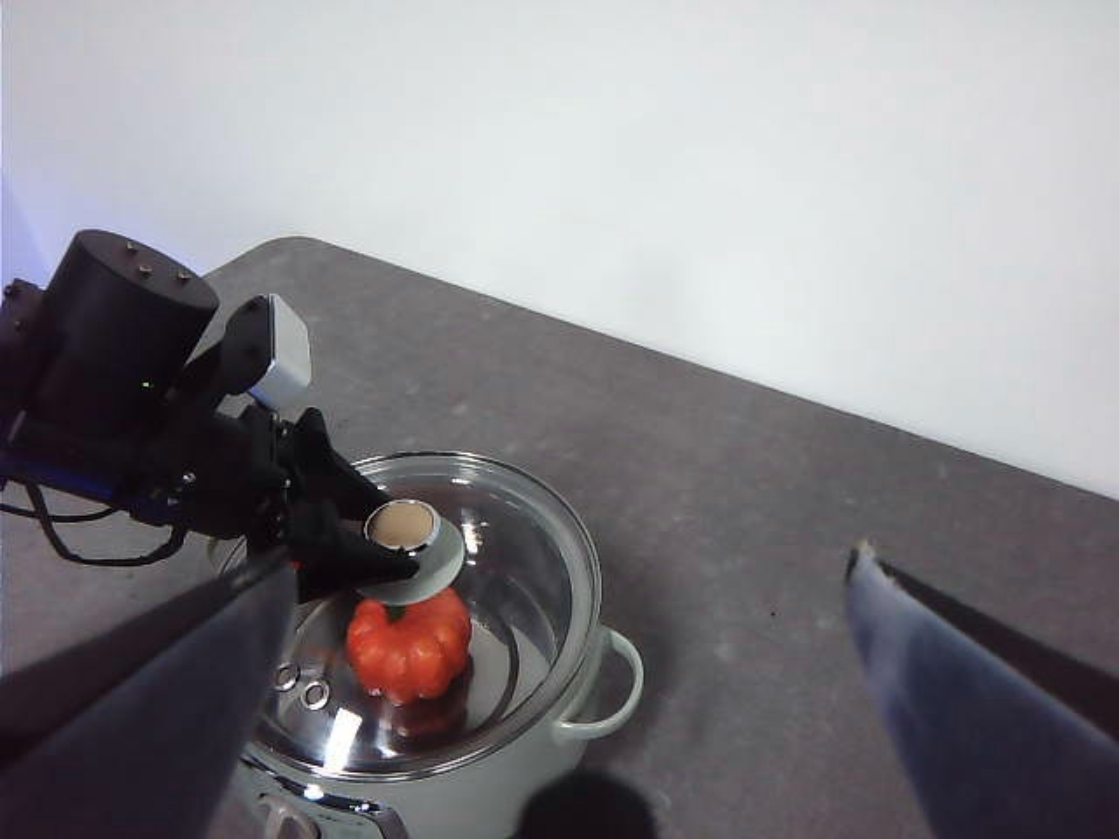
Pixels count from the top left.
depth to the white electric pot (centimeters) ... 41.2
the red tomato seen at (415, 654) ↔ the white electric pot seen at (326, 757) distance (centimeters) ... 9.1
